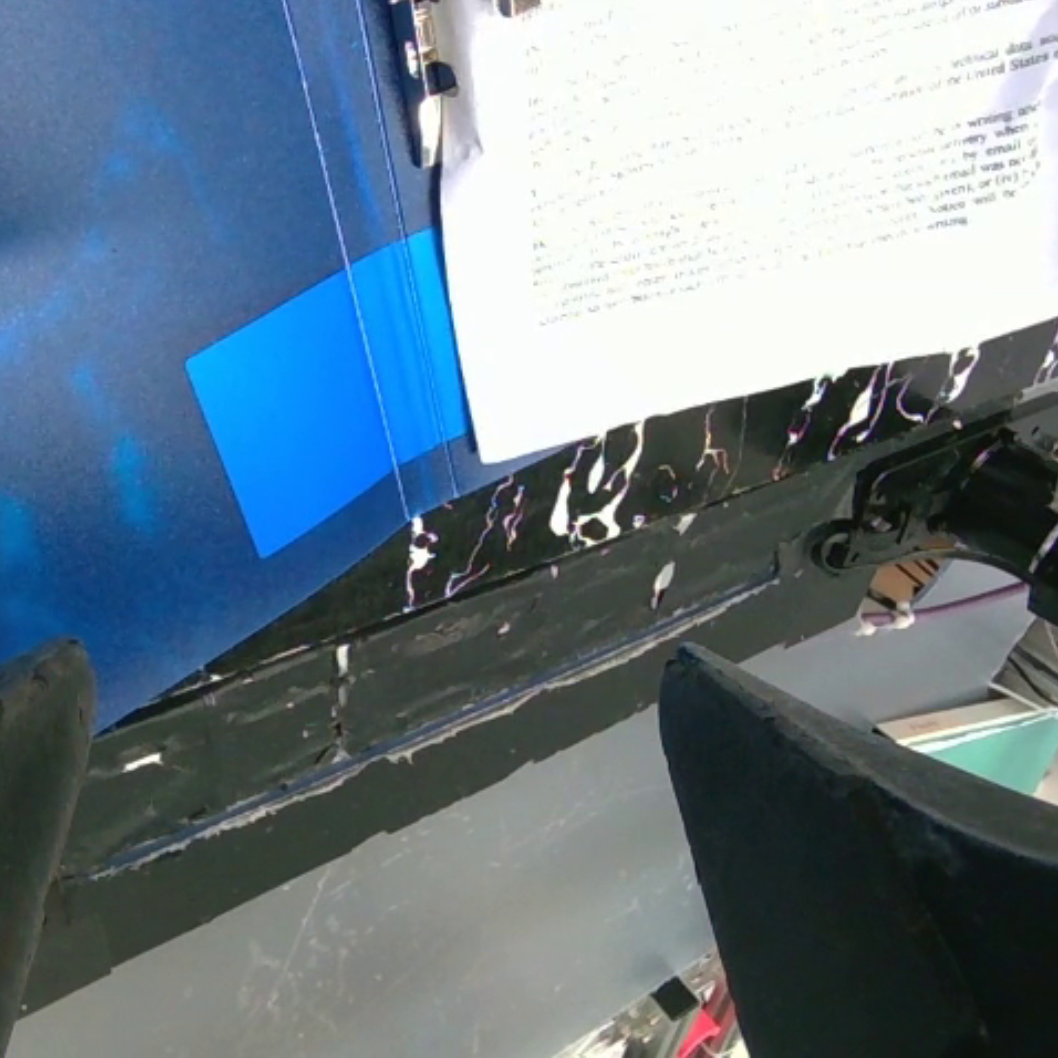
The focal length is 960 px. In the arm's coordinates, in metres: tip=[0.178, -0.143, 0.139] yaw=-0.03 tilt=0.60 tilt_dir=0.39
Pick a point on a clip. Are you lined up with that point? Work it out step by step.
Clip: pixel (428, 74)
Spot straight below the gripper: (109, 349)
Error right in the image ≈ 0.088 m
Error up in the image ≈ 0.054 m
Image right, in the arm's axes = (cos(yaw), sin(yaw)) = (cos(-0.03), sin(-0.03)) = (1.000, -0.030)
Image up, in the arm's axes = (-sin(yaw), cos(yaw)) = (0.030, 1.000)
Move = error right × image right + error up × image up = 0.088 × (1.000, -0.030) + 0.054 × (0.030, 1.000) = (0.090, 0.051) m
Target = tip + move = (0.178, -0.143) + (0.090, 0.051) = (0.268, -0.092) m
Length of the move = √(0.090² + 0.051²) = 0.103 m
Lined up (within 0.02 m)? 0.103 ≥ 0.02, so no
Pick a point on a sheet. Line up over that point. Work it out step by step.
Sheet: pixel (793, 189)
Spot straight below the gripper: (109, 349)
Error right in the image ≈ 0.192 m
Error up in the image ≈ 0.019 m
Image right, in the arm's axes = (cos(yaw), sin(yaw)) = (cos(-0.03), sin(-0.03)) = (1.000, -0.030)
Image up, in the arm's axes = (-sin(yaw), cos(yaw)) = (0.030, 1.000)
Move = error right × image right + error up × image up = 0.192 × (1.000, -0.030) + 0.019 × (0.030, 1.000) = (0.193, 0.013) m
Target = tip + move = (0.178, -0.143) + (0.193, 0.013) = (0.371, -0.130) m
Length of the move = √(0.193² + 0.013²) = 0.193 m
Lined up to begin with (within 0.02 m)? 0.193 ≥ 0.02, so no
